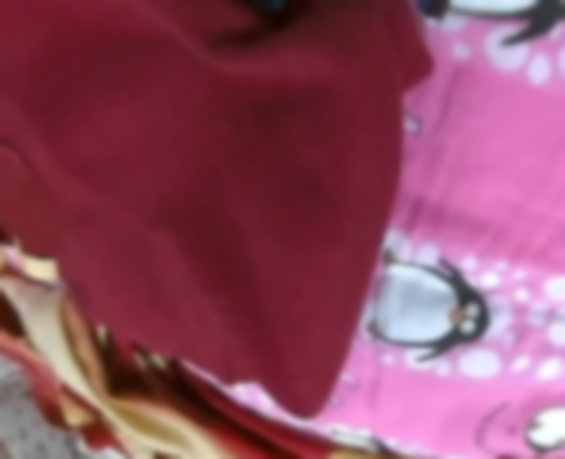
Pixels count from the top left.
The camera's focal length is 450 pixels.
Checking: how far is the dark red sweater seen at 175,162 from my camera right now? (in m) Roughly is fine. 0.17 m.
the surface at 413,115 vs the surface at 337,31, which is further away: The surface at 413,115.
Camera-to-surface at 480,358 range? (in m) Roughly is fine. 0.18 m.
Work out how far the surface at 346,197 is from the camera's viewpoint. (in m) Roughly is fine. 0.13 m.
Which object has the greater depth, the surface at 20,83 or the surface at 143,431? The surface at 143,431.
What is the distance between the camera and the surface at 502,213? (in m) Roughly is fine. 0.15 m.
